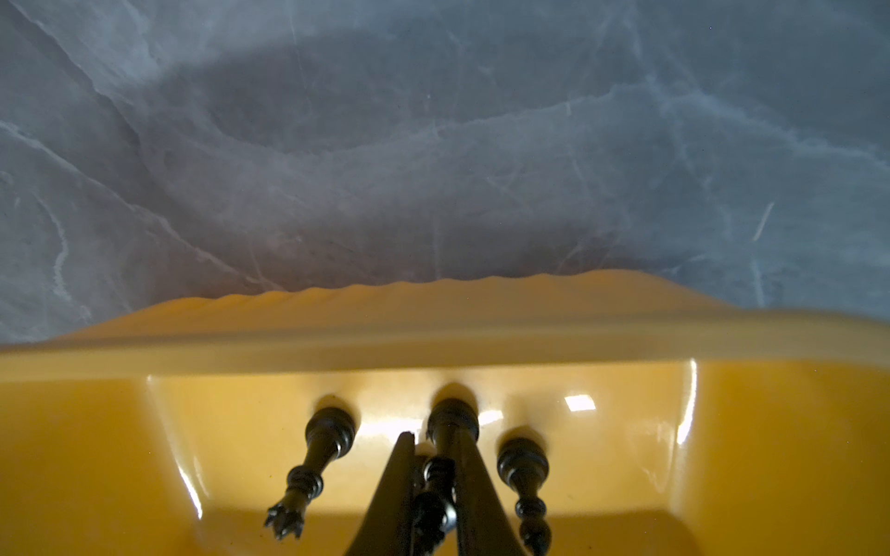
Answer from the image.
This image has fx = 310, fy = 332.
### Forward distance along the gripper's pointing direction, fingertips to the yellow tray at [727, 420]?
roughly 0.3 in

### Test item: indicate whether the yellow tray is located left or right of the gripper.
right

